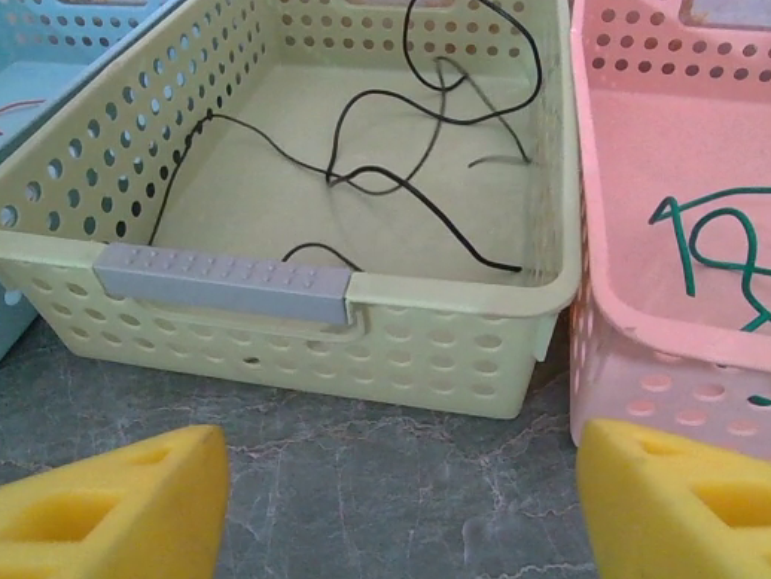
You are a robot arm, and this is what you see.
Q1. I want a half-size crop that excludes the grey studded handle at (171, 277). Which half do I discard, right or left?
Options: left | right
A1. left

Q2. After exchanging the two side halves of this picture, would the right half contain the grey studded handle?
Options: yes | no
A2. yes

